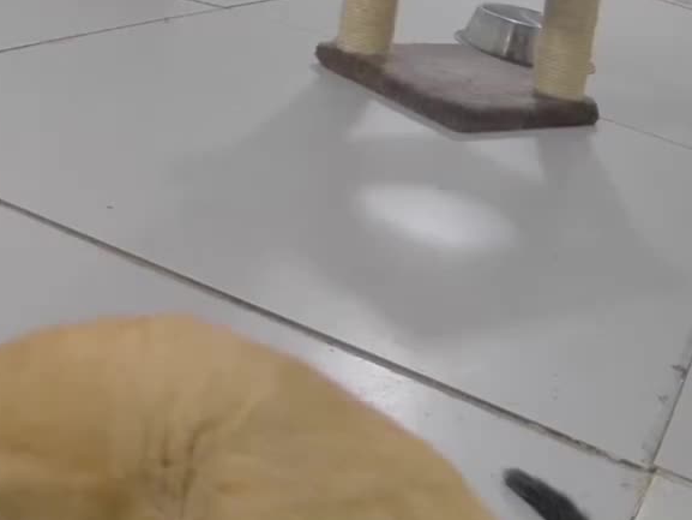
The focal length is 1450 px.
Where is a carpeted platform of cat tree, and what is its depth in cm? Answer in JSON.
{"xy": [457, 88], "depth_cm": 211.1}
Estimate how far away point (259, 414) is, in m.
1.093
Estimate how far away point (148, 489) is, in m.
1.025
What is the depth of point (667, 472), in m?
1.230
